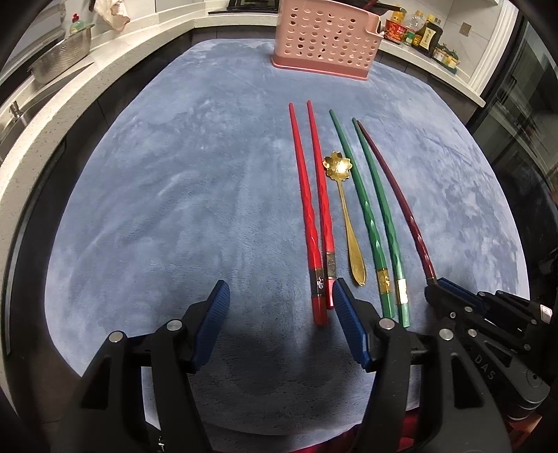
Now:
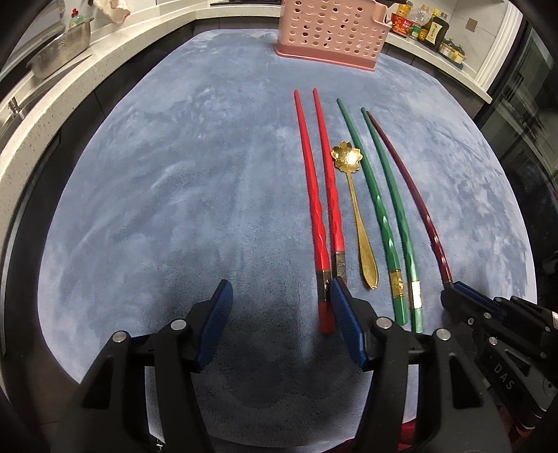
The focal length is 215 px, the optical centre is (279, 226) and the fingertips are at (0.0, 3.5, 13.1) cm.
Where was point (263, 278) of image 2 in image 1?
[262, 276]
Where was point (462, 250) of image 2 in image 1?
[448, 251]
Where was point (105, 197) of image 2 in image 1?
[113, 203]
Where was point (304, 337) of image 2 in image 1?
[299, 329]
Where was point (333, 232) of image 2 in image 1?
[324, 235]
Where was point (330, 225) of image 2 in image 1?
[321, 228]
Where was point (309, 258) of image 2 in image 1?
[303, 258]
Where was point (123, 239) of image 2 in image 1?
[133, 242]
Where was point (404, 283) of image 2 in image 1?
[391, 280]
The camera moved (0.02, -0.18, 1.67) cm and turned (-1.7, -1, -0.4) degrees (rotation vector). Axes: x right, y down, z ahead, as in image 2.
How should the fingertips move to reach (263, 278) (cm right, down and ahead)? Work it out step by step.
Match in image 1: (262, 276)
Lens distortion: small
With the camera's turn undone = (262, 276) rotated by (1.7, 1, 0.4) degrees = (266, 269)
Shift in y = 269 - 278 = -9 px, too small to triangulate
Depth by eye: about 12.9 cm
Right of the camera = (x - centre x) * depth / focal length = (263 - 279) * 12.9 / 215 = -1.0 cm
Down from the camera = (y - centre y) * depth / focal length = (278 - 226) * 12.9 / 215 = 3.1 cm
From the fingertips = (right, down, depth) - fingertips = (-1.0, 3.1, 12.9) - (0.0, 3.5, 13.1) = (-1.0, -0.4, -0.2) cm
Would the fingertips close on that exact spot? yes
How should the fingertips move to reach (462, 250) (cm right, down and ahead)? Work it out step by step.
Match in image 1: (448, 251)
Lens distortion: too large to triangulate
Depth by eye: about 15.2 cm
Right of the camera: about 17.8 cm
Down from the camera: about 2.3 cm
From the fingertips = (right, down, depth) - fingertips = (17.8, 2.3, 15.2) - (0.0, 3.5, 13.1) = (17.8, -1.2, 2.1) cm
Would the fingertips close on that exact spot? no
